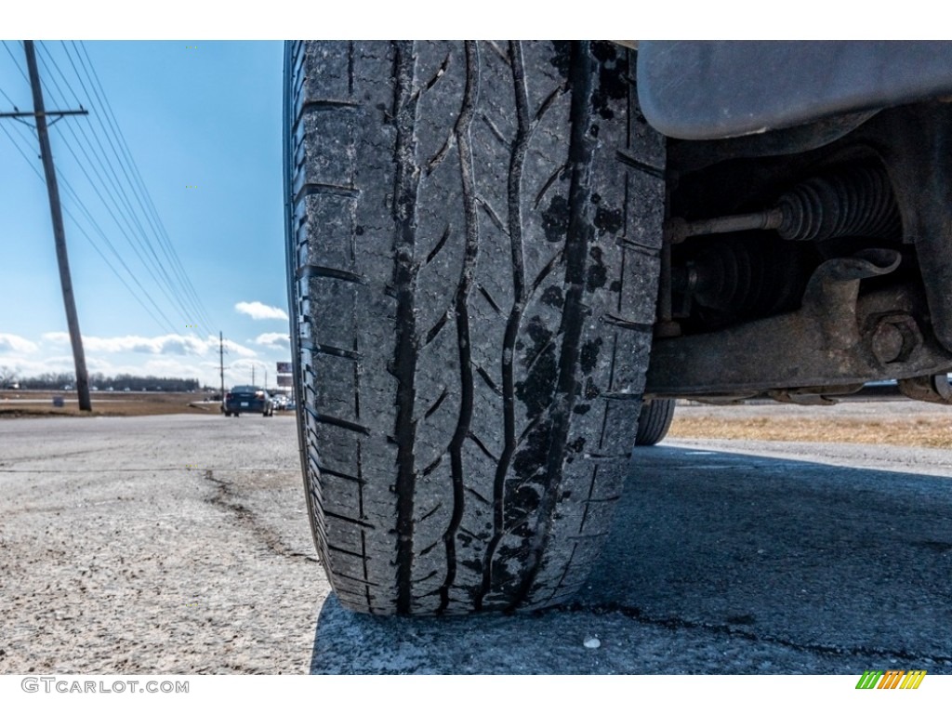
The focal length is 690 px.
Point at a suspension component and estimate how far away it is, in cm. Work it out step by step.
Location: (815, 209)
Edge pixels: (665, 234), (893, 200)
Size in the image = sqrt((893 - 665)**2 + (234 - 200)**2) = 231 px
Physical size ~ 20.9 cm
Distance = focal length * physical size / size in the image = 690 * 20.9 / 231 = 62.4 cm
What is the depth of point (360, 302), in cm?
48.3
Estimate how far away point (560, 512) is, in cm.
53.8
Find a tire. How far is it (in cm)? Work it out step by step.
Location: (466, 313)
Edge pixels: (461, 608), (470, 46)
Size in the image = sqrt((470 - 461)**2 + (608 - 46)**2) = 562 px
Physical size ~ 40.1 cm
Distance = focal length * physical size / size in the image = 690 * 40.1 / 562 = 49.2 cm
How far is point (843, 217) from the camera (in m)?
0.62
